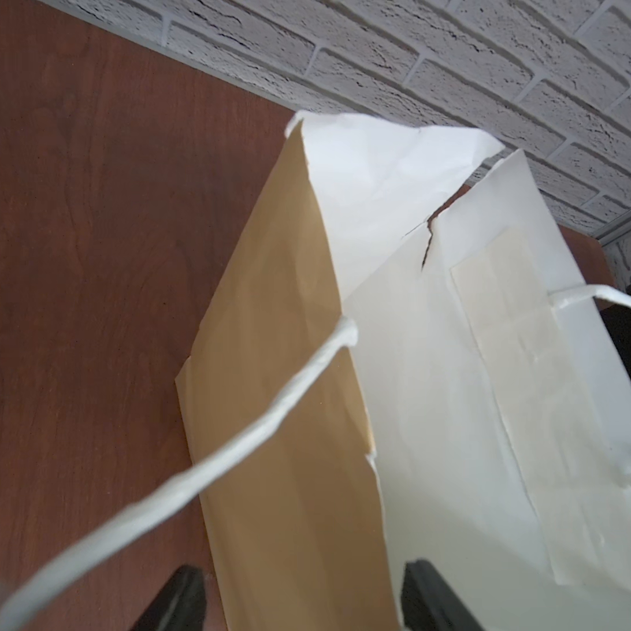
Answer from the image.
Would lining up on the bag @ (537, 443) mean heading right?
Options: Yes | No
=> Yes
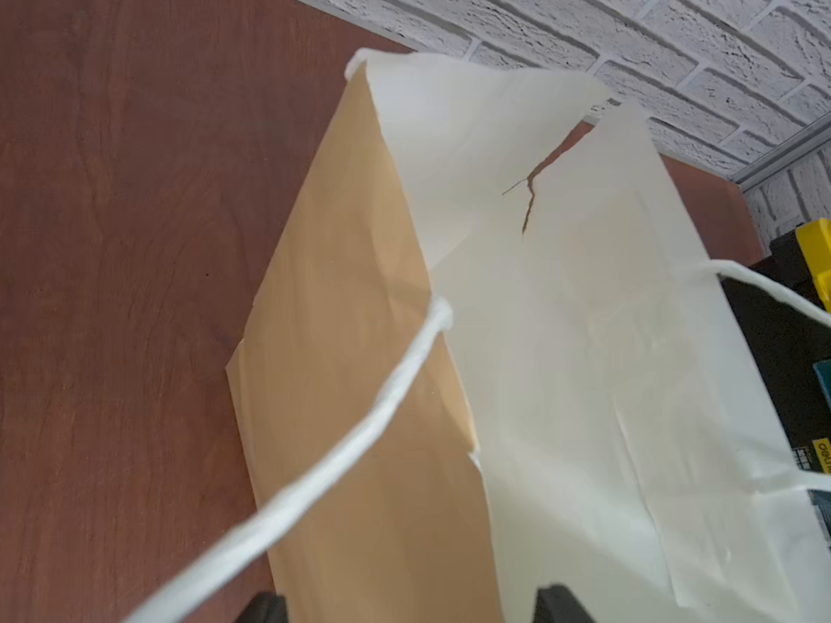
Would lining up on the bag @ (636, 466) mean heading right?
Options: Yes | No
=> Yes
